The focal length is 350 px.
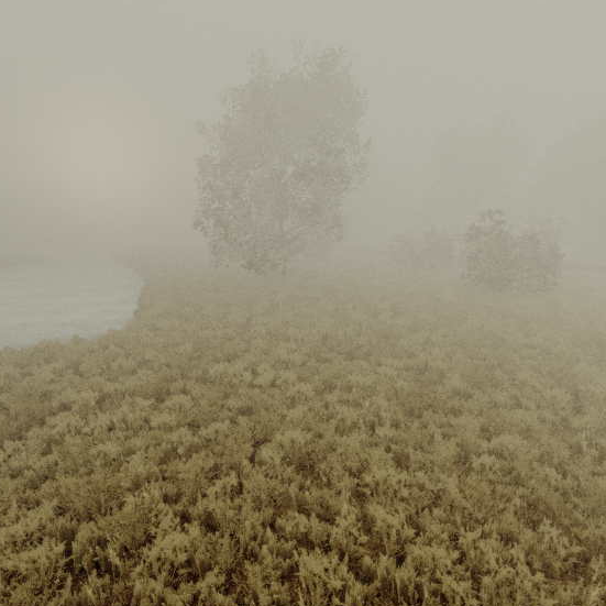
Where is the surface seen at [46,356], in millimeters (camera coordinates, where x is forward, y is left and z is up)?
(11007, 8249, -1742)

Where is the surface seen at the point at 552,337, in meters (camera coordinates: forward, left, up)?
(12.85, -8.85, -1.22)

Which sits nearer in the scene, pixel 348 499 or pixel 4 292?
pixel 348 499

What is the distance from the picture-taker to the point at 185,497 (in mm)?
5269

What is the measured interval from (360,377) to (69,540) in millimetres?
6314

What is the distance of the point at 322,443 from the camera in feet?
20.9

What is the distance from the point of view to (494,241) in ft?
63.9

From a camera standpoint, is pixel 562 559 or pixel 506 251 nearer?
pixel 562 559

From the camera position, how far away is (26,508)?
205 inches

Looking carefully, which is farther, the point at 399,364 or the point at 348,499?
the point at 399,364

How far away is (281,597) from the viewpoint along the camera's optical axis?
398 cm

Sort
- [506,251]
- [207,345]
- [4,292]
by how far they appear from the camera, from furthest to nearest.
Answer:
[4,292], [506,251], [207,345]

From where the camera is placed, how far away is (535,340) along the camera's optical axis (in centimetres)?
1215

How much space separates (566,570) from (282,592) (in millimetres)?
3647

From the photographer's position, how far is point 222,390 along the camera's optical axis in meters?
8.30

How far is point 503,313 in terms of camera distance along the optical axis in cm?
1593

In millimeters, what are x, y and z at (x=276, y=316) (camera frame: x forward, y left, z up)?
(15964, 1224, -614)

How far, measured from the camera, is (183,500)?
17.1ft

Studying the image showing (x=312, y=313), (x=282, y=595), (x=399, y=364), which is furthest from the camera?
(x=312, y=313)

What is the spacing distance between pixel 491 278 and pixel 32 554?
2175 cm

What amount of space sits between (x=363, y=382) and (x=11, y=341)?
14.0 metres

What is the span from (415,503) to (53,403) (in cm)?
808
